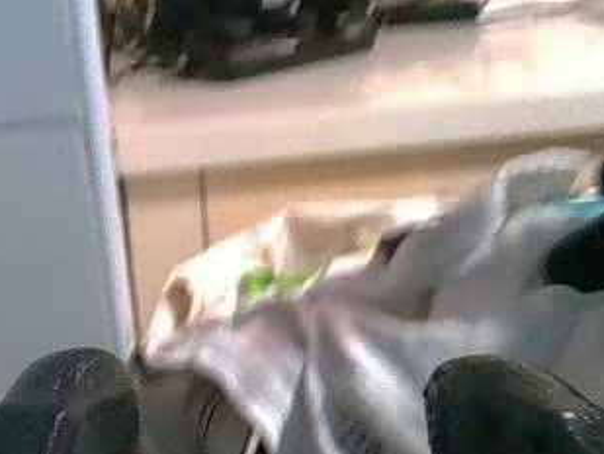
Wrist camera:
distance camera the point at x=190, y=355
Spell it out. two hundred eighty-seven millimetres
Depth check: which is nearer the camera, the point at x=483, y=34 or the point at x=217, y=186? the point at x=217, y=186
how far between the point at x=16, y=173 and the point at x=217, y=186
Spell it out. three hundred twelve millimetres
